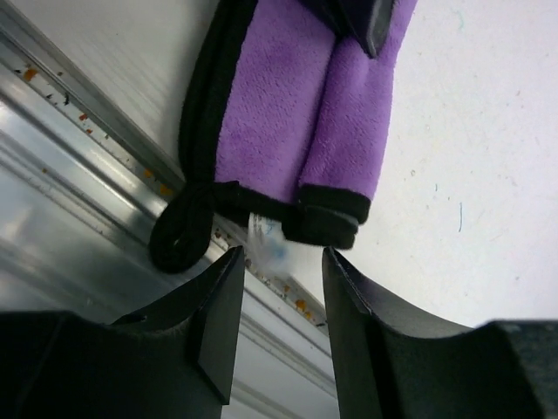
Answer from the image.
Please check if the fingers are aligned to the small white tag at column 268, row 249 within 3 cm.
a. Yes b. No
a.
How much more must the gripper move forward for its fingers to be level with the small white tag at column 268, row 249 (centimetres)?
1.3 cm
